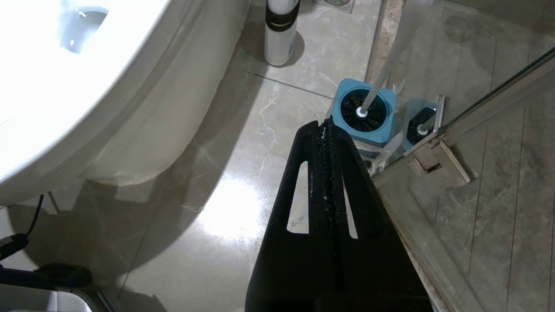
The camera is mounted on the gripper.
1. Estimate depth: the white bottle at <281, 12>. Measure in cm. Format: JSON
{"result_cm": 58.9}
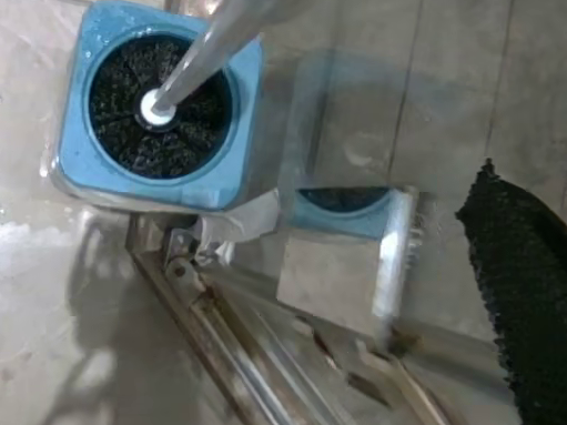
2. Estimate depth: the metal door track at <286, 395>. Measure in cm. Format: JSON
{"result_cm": 56.2}
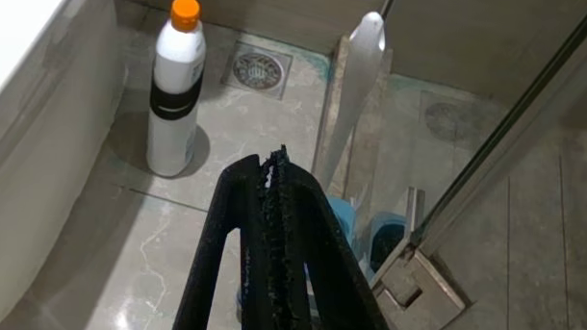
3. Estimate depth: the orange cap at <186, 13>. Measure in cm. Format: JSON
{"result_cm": 67.9}
